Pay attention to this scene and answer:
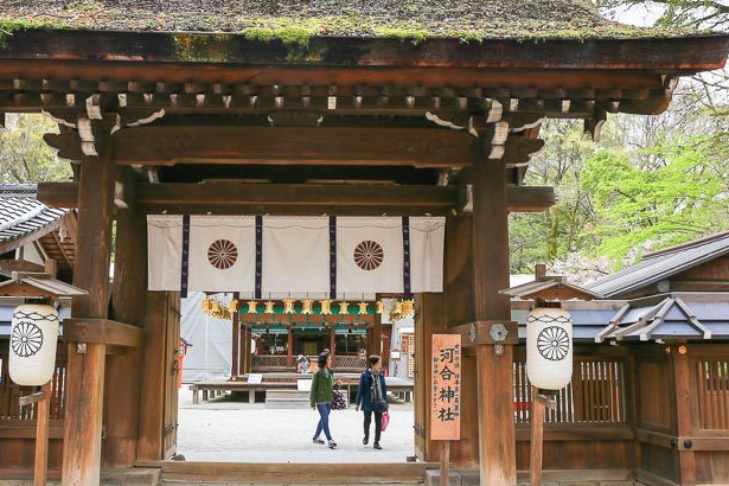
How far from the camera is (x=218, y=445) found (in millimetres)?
10895

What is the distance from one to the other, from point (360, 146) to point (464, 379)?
121 inches

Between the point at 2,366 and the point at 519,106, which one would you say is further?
the point at 2,366

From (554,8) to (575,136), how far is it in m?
20.1

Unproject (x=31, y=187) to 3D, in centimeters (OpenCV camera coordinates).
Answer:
(-708, -117, 1322)

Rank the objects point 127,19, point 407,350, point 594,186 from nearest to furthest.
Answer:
point 127,19
point 594,186
point 407,350

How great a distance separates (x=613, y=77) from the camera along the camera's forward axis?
571cm

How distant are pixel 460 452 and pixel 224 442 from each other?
5338mm

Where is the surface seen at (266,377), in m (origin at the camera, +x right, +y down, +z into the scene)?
(-3.39, 4.61, 21.98)

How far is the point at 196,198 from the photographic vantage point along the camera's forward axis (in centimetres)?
731

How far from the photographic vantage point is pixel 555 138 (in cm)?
2676

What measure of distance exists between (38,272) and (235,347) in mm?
17011

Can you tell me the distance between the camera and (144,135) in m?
6.26

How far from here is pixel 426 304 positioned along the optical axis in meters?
7.93

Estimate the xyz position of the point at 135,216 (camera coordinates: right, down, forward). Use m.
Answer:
(-2.67, -0.31, 7.35)

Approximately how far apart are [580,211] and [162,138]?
22403 millimetres

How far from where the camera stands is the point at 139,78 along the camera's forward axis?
5424 mm

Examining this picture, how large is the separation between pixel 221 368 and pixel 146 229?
73.5 ft

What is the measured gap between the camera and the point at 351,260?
7.32 m

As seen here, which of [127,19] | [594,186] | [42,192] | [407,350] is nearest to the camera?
[127,19]

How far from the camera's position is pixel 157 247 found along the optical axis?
7282mm

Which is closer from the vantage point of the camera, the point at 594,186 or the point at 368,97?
the point at 368,97

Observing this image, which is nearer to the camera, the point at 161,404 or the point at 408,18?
the point at 408,18
